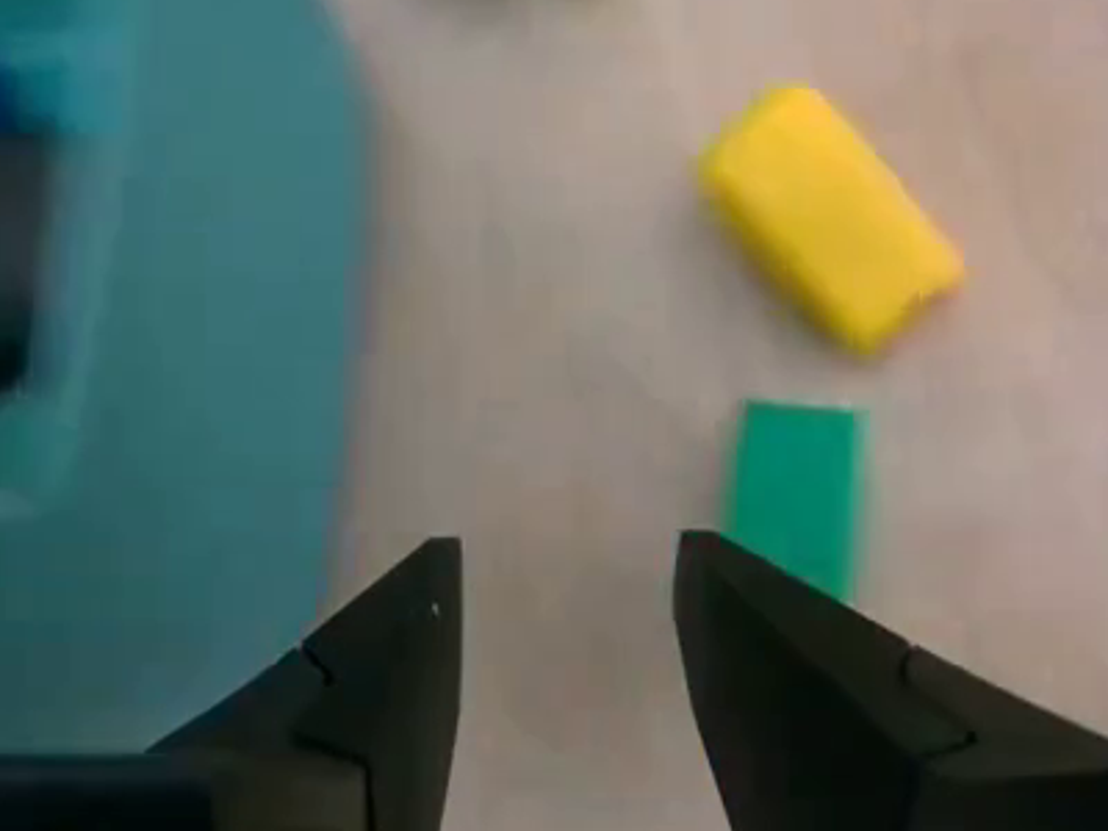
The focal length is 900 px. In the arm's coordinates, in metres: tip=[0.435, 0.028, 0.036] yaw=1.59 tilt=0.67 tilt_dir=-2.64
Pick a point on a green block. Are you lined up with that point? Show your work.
Green block: at (793, 488)
Where the gripper would land if lowered vertically: (622, 579)
Error right in the picture ≈ 0.026 m
Error up in the picture ≈ 0.012 m
Picture right, in the arm's axes = (cos(yaw), sin(yaw)) = (cos(1.59), sin(1.59)) = (-0.019, 1.000)
Picture up, in the arm's axes = (-sin(yaw), cos(yaw)) = (-1.000, -0.019)
Move = error right · picture right + error up · picture up = 0.026 · (-0.019, 1.000) + 0.012 · (-1.000, -0.019) = (-0.012, 0.026) m
Target = tip + move = (0.435, 0.028) + (-0.012, 0.026) = (0.423, 0.054) m
Distance to move = √((-0.012)² + 0.026²) = 0.029 m
Lined up (within 0.02 m)? 0.029 ≥ 0.02, so no
